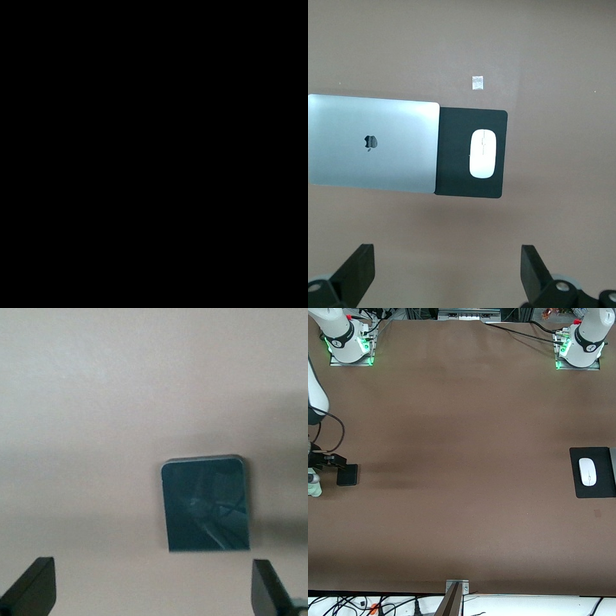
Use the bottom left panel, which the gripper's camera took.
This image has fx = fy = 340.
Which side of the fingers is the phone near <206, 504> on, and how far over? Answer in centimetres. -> Best guess: 3.6 centimetres right.
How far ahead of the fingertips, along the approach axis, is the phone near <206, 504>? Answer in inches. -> That'd be 5.0 inches.
